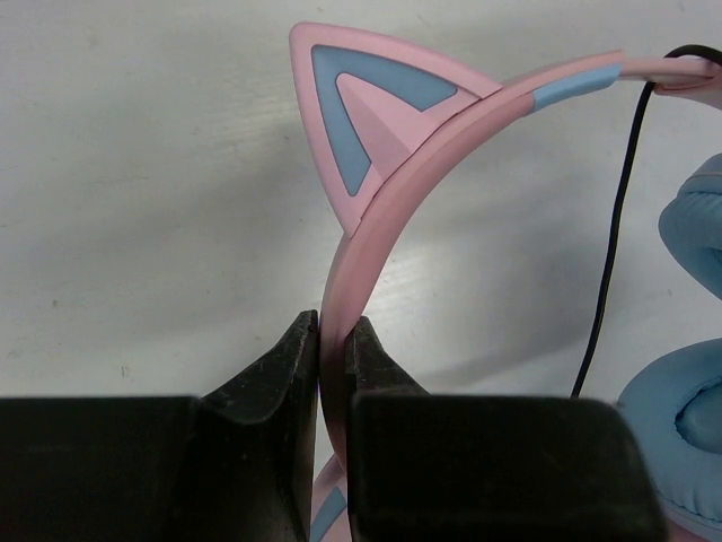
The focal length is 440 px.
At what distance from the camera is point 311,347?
0.12m

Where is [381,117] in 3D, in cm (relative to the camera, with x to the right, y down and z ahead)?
(0.7, -3.9, 10.9)

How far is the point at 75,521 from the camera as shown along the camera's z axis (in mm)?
29

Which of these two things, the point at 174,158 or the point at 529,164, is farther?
the point at 529,164

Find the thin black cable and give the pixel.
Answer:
(608, 259)

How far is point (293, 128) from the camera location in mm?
208

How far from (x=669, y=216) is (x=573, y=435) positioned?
15.8 cm

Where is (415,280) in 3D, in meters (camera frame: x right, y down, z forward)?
(0.034, 0.003, 0.237)

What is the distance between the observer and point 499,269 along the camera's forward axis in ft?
0.81

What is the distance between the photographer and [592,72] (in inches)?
4.19

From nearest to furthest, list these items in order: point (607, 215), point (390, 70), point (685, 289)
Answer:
1. point (390, 70)
2. point (607, 215)
3. point (685, 289)

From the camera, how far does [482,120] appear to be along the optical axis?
0.357 feet

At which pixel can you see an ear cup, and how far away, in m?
[687,428], 0.163 m

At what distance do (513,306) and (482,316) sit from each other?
0.02 m

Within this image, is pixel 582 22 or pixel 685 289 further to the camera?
pixel 685 289

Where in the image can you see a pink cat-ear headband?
(379, 215)

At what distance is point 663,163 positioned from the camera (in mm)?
251

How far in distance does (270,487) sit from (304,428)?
3.9 cm

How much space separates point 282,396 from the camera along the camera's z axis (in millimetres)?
80

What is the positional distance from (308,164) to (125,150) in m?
0.08
